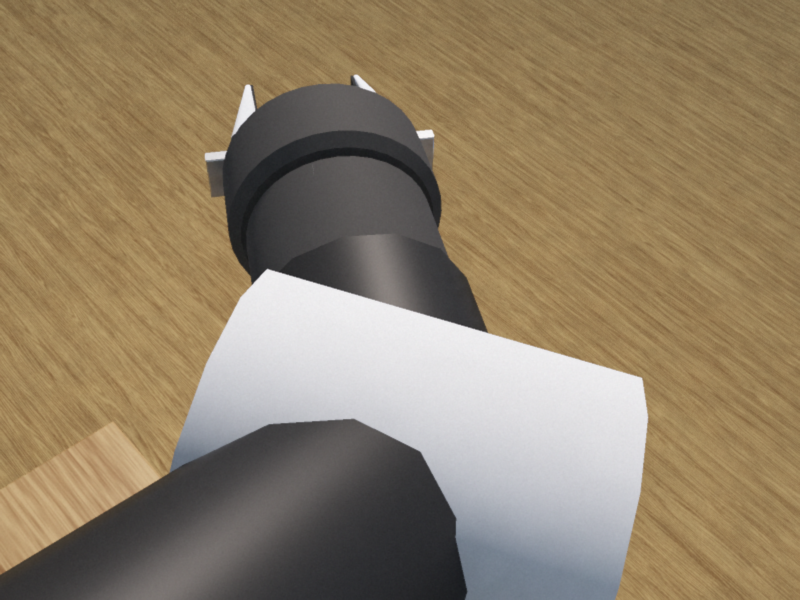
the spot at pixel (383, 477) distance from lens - 20.8cm
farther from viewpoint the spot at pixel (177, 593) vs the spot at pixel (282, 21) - The spot at pixel (282, 21)
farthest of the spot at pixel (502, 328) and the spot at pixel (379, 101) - The spot at pixel (502, 328)
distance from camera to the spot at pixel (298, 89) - 34.9cm
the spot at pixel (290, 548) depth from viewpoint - 18.1cm
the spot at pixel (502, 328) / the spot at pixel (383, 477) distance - 169.4cm
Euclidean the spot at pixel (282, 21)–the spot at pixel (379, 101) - 228.7cm
